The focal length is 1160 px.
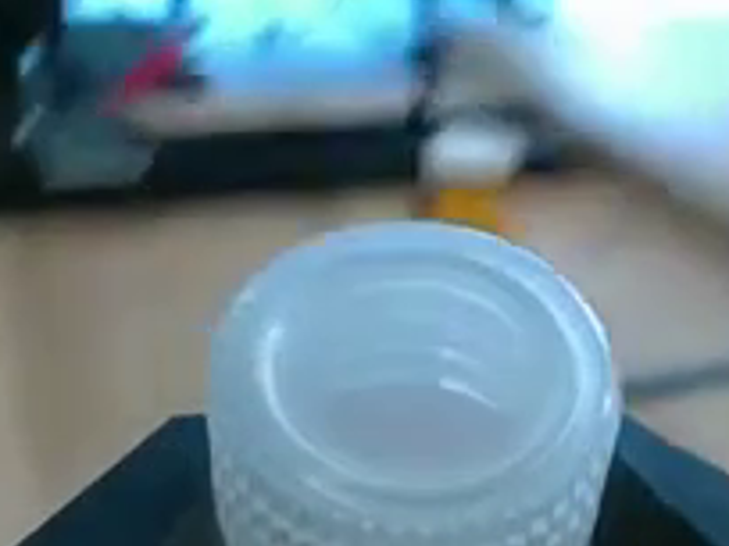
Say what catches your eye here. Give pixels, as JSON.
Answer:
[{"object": "clear white-capped bottle", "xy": [409, 522]}]

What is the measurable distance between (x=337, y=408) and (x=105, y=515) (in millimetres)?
19

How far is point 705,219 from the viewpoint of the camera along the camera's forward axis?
258 millimetres

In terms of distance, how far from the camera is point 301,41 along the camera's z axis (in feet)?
12.584

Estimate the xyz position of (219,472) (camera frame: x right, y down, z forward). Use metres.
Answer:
(-0.011, 0.015, 0.089)

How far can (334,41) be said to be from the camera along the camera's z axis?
3.869m

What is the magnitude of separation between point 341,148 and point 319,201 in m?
0.040

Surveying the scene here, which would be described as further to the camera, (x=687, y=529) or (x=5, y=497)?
(x=5, y=497)

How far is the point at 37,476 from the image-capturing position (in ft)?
1.296

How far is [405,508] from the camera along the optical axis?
3.20 inches

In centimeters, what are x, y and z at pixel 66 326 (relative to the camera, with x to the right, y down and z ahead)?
(-12.9, 2.3, 49.3)

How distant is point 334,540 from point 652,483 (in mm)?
26

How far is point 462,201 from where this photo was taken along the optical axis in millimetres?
520

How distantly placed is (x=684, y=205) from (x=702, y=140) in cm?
4.4

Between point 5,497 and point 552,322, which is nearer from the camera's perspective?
point 552,322

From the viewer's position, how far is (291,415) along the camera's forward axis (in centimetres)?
8.6

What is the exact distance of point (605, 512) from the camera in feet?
0.316
